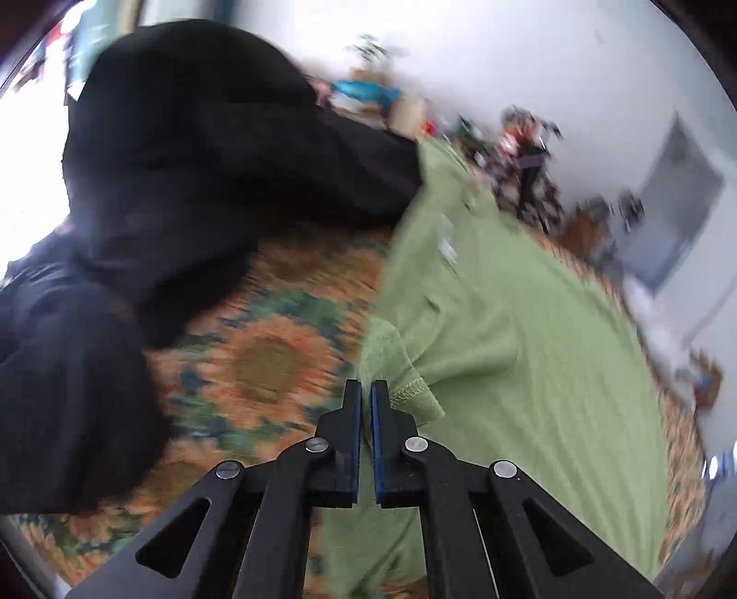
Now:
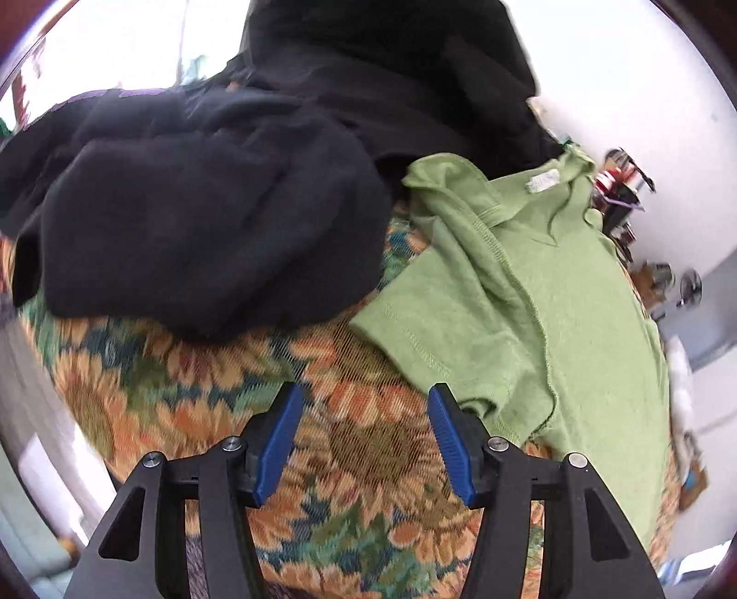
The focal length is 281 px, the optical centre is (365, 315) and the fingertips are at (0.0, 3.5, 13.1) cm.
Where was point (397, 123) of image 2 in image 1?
[172, 235]
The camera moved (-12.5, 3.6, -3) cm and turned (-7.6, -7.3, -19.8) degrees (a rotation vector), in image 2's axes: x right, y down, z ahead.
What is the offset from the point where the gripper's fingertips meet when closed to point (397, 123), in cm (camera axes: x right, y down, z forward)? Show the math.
Same point in image 1: (172, 235)
Lens distortion: too large to triangulate
Depth ≈ 19.7 cm
Right of the camera ≈ 2.7 cm
Down from the camera ≈ -16.3 cm
Offset = (right, down, depth) - fingertips = (2.7, -16.3, 19.7) - (0.0, 3.5, 13.1) = (2.7, -19.8, 6.6) cm
If I closed now, would that point be between the fingertips? no
